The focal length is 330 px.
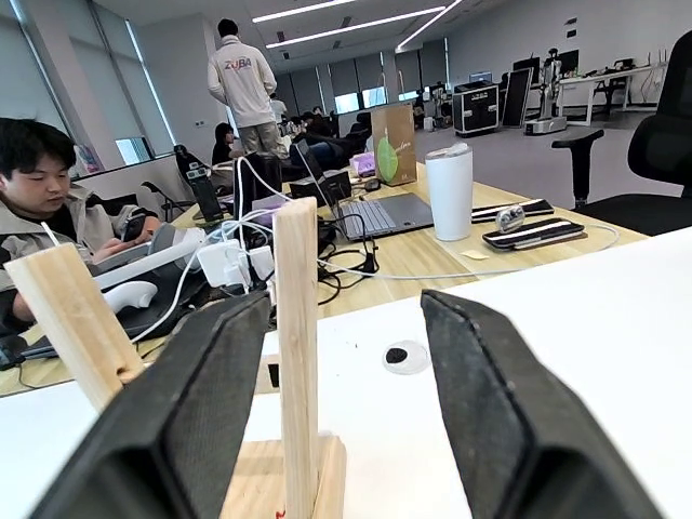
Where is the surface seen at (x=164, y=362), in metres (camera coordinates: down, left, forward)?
(0.016, 0.034, 0.062)

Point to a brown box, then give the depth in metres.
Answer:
(395, 141), 1.201 metres

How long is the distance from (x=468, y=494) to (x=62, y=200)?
131.9 centimetres

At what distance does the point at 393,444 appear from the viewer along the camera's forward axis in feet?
0.958

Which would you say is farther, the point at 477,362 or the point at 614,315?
the point at 614,315

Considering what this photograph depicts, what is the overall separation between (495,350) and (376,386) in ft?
1.016

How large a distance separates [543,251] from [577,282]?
4.82 inches

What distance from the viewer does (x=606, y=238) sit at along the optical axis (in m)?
0.548

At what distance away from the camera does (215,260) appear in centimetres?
61.0

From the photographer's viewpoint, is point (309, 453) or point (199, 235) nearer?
point (309, 453)

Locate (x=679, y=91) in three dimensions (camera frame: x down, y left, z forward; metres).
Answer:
(-0.661, -1.174, 1.123)

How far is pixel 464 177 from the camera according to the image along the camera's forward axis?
610 mm

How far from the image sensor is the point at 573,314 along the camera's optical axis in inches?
15.46

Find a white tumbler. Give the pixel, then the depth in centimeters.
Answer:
(449, 190), 62.2 centimeters

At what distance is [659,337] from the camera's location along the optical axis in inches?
13.19

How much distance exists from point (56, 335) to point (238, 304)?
6.71 inches

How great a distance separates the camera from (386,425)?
0.310 m

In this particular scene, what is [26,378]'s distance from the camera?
1.710 feet

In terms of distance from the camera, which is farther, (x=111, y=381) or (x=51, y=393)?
(x=51, y=393)
